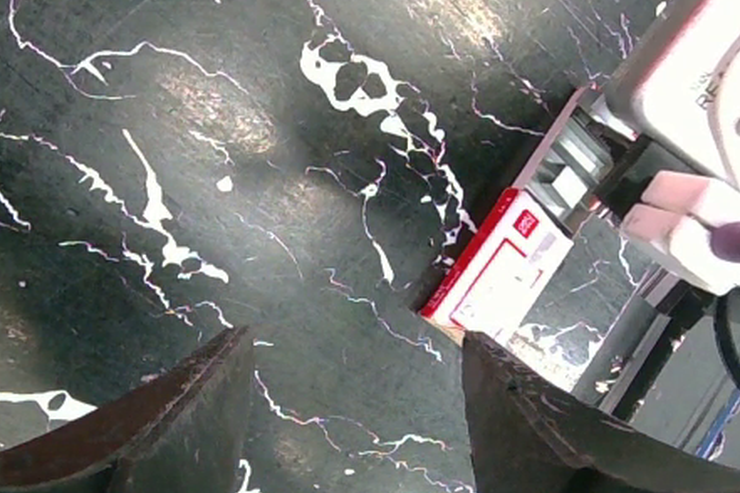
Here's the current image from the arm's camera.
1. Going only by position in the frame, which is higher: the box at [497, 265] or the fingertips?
the box at [497, 265]
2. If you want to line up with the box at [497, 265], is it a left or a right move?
right
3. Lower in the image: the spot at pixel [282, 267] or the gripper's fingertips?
the gripper's fingertips
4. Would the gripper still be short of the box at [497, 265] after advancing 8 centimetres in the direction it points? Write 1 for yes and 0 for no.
1
